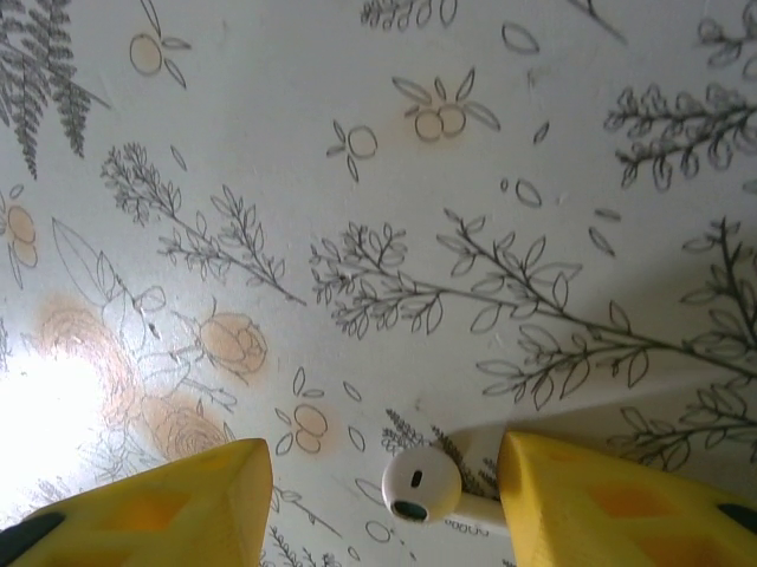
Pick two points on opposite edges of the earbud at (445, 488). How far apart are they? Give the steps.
Physical size ≈ 1.2 cm
Edge pixels: (443, 519), (449, 457)
Apparent size = √((449 − 443)² + (519 − 457)²) = 62 px
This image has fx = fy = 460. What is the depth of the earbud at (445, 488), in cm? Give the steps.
Distance from the camera = focal length × physical size / apparent size = 460 × 1.2 / 62 = 8.9 cm
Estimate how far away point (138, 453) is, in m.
0.138
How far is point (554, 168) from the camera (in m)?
0.074
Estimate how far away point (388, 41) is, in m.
0.077
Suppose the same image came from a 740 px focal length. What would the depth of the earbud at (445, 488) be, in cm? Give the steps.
Distance from the camera = focal length × physical size / apparent size = 740 × 1.2 / 62 = 14.3 cm
